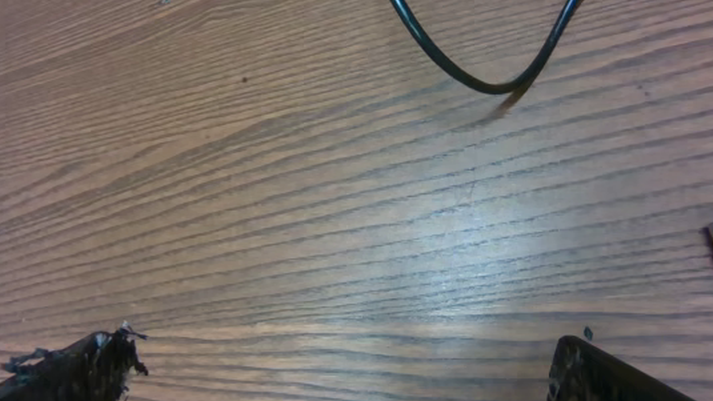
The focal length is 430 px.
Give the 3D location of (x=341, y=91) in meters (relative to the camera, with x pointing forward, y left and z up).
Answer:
(0.250, 0.009, 0.063)

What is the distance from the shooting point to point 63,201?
0.974ft

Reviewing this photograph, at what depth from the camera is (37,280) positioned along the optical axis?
0.29 m

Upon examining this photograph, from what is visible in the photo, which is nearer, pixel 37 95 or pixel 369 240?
pixel 369 240

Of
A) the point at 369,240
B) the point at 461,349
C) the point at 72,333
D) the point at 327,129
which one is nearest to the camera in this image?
the point at 461,349

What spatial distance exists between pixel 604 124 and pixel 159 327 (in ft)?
0.87

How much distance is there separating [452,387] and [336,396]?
58 mm

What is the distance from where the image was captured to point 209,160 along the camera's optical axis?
267 mm

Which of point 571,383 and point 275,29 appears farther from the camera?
point 275,29

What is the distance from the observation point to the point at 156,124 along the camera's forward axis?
0.29m

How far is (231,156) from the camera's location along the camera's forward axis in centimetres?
26.3

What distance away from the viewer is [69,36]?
0.33 meters

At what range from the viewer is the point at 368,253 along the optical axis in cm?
22.6

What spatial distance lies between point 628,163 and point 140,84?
300 mm

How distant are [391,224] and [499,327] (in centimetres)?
7.1

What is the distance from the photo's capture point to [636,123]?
20.2 cm

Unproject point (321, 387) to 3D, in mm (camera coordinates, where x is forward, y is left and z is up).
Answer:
(219, 18, -95)

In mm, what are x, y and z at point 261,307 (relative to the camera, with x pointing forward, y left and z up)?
(237, 52, -59)

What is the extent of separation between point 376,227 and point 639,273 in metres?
0.12

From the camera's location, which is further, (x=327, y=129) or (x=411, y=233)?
(x=327, y=129)

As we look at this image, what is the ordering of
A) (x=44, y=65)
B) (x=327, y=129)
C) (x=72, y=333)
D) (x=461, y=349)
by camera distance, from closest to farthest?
(x=461, y=349), (x=327, y=129), (x=72, y=333), (x=44, y=65)

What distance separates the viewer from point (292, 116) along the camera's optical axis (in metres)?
0.26

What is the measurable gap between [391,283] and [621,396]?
149 millimetres
